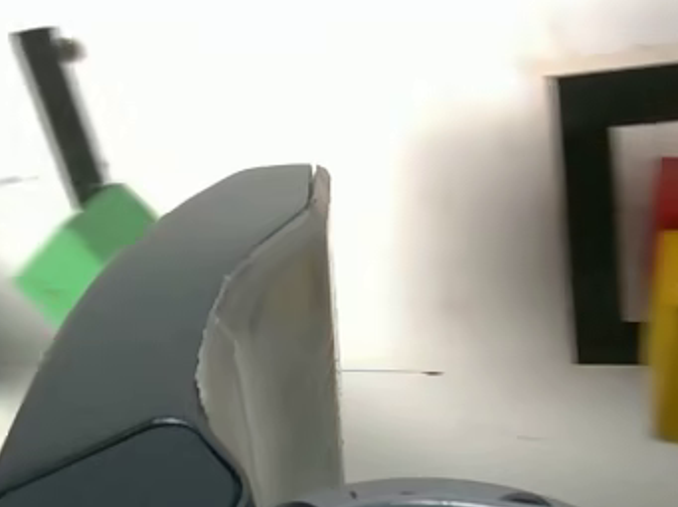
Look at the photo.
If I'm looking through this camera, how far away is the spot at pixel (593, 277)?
266 mm
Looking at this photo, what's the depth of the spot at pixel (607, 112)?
240 mm
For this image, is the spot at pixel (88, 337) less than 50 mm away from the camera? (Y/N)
N
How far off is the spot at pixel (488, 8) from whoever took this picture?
235 mm
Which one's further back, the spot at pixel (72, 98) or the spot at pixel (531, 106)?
The spot at pixel (72, 98)
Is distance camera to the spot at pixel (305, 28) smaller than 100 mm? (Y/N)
N
